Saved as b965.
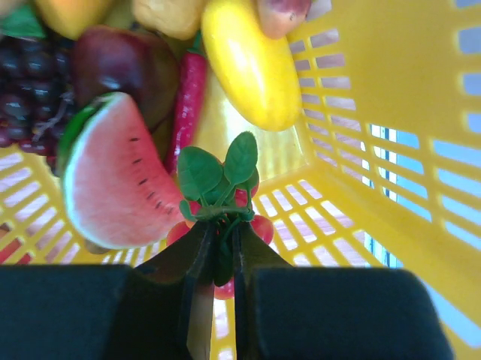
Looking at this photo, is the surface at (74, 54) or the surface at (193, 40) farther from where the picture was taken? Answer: Comparing the surface at (74, 54) with the surface at (193, 40), the object at greater depth is the surface at (193, 40).
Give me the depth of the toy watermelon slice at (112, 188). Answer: The z-distance from the camera to the toy watermelon slice at (112, 188) is 20.7 centimetres.
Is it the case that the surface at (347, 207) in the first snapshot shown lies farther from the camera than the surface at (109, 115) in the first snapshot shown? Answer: Yes.
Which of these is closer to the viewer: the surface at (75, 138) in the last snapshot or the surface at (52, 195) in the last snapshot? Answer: Of the surface at (75, 138) in the last snapshot and the surface at (52, 195) in the last snapshot, nearest the camera position is the surface at (75, 138) in the last snapshot.
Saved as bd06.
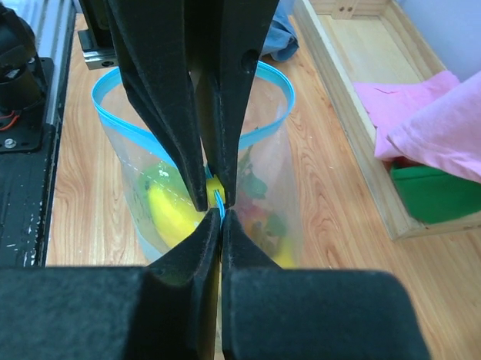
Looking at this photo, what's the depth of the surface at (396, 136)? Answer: The surface at (396, 136) has a depth from the camera of 28.7 centimetres.
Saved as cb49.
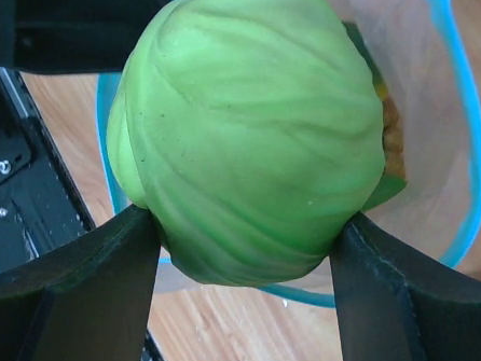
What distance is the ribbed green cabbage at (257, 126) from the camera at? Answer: From the viewpoint of this photo, the ribbed green cabbage at (257, 126) is 10.3 centimetres away.
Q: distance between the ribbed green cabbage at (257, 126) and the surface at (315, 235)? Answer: Straight-line distance, the ribbed green cabbage at (257, 126) to the surface at (315, 235): 3.6 centimetres.
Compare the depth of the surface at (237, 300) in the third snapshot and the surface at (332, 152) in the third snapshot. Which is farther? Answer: Of the surface at (237, 300) in the third snapshot and the surface at (332, 152) in the third snapshot, the more remote from the camera is the surface at (237, 300) in the third snapshot.
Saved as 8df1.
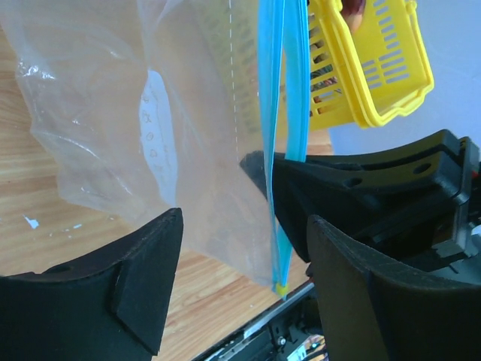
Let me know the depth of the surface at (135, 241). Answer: The range from the camera to the surface at (135, 241) is 10.2 centimetres.
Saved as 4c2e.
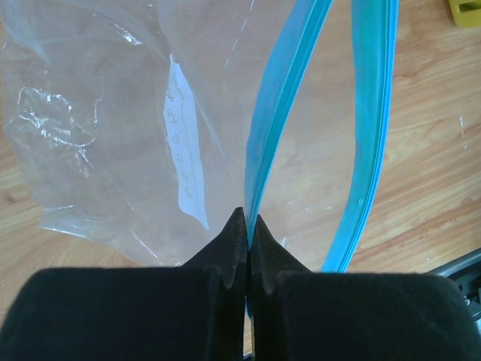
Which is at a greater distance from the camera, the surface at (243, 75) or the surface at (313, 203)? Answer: Between the surface at (243, 75) and the surface at (313, 203), the greater distance from the camera belongs to the surface at (313, 203).
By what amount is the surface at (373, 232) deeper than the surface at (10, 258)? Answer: Compared with the surface at (10, 258), the surface at (373, 232) is farther from the lens by 7.7 centimetres.
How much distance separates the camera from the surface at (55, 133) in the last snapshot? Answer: The depth of the surface at (55, 133) in the last snapshot is 27.2 centimetres.
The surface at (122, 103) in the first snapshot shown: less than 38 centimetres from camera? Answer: Yes.
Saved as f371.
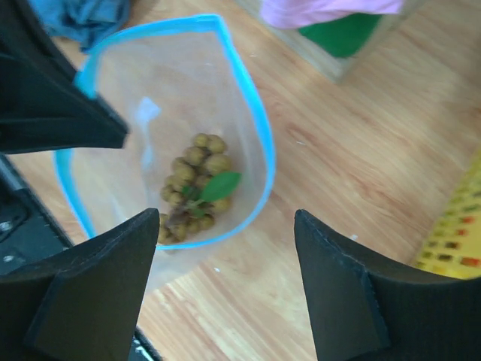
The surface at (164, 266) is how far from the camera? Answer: The camera is separated from the surface at (164, 266) by 42.1 centimetres.
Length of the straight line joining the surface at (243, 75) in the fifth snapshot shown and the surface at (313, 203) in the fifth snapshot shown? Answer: Taking depth into account, the surface at (243, 75) in the fifth snapshot shown and the surface at (313, 203) in the fifth snapshot shown are 15.2 centimetres apart.
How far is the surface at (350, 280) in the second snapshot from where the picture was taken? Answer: In camera coordinates, the surface at (350, 280) in the second snapshot has a depth of 3.3 centimetres.
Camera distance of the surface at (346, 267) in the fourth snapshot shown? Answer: The depth at the surface at (346, 267) in the fourth snapshot shown is 9.1 centimetres.
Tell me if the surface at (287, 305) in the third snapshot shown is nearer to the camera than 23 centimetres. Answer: No.
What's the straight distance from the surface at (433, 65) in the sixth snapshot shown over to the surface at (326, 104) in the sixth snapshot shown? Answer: The surface at (326, 104) in the sixth snapshot shown lies at a distance from the surface at (433, 65) in the sixth snapshot shown of about 16.5 centimetres.
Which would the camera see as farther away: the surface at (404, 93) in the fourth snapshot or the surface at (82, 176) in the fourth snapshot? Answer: Between the surface at (404, 93) in the fourth snapshot and the surface at (82, 176) in the fourth snapshot, the more distant from the lens is the surface at (404, 93) in the fourth snapshot.
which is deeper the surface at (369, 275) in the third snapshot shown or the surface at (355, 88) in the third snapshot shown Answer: Between the surface at (369, 275) in the third snapshot shown and the surface at (355, 88) in the third snapshot shown, the object deeper in the scene is the surface at (355, 88) in the third snapshot shown.
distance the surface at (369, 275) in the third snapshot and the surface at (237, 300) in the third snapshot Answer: The surface at (369, 275) in the third snapshot and the surface at (237, 300) in the third snapshot are 34.2 centimetres apart.
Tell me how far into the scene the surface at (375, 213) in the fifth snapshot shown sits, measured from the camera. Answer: Relative to the camera, the surface at (375, 213) in the fifth snapshot shown sits at a depth of 35.9 centimetres.
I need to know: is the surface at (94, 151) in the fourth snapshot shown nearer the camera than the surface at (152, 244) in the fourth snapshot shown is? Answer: No.
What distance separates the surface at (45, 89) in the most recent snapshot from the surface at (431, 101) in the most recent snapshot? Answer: The segment joining the surface at (45, 89) in the most recent snapshot and the surface at (431, 101) in the most recent snapshot has a length of 46.6 centimetres.
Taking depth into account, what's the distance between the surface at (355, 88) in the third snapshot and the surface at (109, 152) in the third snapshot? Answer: Measured in 3D, the distance from the surface at (355, 88) in the third snapshot to the surface at (109, 152) in the third snapshot is 7.8 centimetres.
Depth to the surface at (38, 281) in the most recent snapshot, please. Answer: Looking through the camera, the surface at (38, 281) in the most recent snapshot is about 6.1 centimetres away.
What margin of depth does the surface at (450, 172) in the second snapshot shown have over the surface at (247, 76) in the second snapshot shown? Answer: From the viewpoint, the surface at (450, 172) in the second snapshot shown is farther than the surface at (247, 76) in the second snapshot shown by approximately 14.1 centimetres.
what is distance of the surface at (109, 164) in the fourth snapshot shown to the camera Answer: The surface at (109, 164) in the fourth snapshot shown appears at a camera distance of 35.2 centimetres.
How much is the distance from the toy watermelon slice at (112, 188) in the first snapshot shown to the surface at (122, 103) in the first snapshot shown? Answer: A string stretched from the toy watermelon slice at (112, 188) in the first snapshot shown to the surface at (122, 103) in the first snapshot shown would measure 6.0 centimetres.
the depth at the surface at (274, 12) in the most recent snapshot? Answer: In camera coordinates, the surface at (274, 12) in the most recent snapshot has a depth of 26.5 centimetres.
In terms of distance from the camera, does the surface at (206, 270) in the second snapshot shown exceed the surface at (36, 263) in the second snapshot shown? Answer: No.
